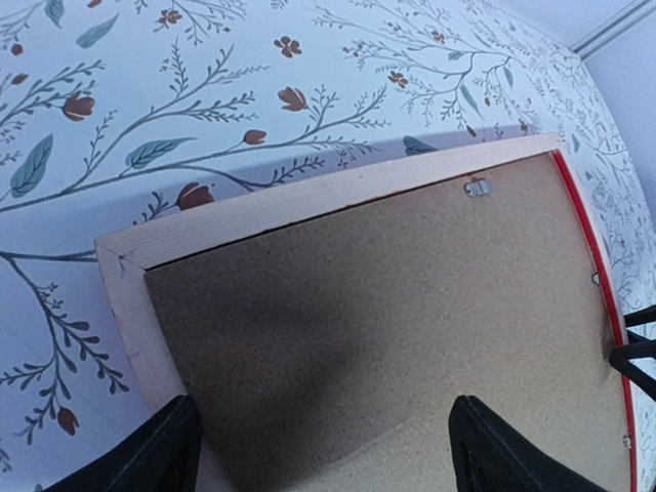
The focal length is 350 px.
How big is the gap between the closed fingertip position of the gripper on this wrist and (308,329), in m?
0.04

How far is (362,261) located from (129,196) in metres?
0.10

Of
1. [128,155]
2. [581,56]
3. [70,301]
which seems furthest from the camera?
[581,56]

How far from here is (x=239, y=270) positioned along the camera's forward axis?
0.13 m

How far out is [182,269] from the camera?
0.395 feet

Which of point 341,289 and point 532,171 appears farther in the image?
point 532,171

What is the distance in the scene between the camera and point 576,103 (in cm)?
35.8

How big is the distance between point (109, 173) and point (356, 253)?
11.0 cm

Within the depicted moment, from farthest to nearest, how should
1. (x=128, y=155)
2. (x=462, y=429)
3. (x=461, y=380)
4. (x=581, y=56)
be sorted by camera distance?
(x=581, y=56)
(x=461, y=380)
(x=128, y=155)
(x=462, y=429)

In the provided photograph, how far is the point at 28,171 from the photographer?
10.8cm

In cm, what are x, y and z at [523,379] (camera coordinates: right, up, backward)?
(11.5, -8.0, -16.9)

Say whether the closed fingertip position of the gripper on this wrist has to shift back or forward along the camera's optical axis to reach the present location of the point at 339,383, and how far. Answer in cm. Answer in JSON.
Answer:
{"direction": "forward", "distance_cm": 3.7}

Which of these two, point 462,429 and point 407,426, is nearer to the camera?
point 462,429

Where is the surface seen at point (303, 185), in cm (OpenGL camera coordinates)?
(-0.9, 2.4, -14.6)

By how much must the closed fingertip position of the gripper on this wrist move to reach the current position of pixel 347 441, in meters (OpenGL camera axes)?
(0.009, -0.029, -0.032)

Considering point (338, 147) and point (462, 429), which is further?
point (338, 147)

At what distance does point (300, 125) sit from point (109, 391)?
0.474 feet

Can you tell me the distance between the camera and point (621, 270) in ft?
0.96

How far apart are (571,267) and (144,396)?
0.27 metres

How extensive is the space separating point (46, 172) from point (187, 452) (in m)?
0.12

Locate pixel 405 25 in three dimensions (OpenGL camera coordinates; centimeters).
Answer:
(6.3, 16.8, -23.2)

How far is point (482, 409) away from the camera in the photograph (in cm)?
8.0

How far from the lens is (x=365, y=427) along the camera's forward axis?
130 mm

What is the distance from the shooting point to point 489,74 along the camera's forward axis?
263 millimetres

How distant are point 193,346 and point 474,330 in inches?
5.17

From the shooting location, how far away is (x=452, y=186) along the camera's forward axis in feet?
0.59

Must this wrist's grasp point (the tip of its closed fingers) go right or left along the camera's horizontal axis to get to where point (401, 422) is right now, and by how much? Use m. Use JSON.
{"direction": "right", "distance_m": 0.033}
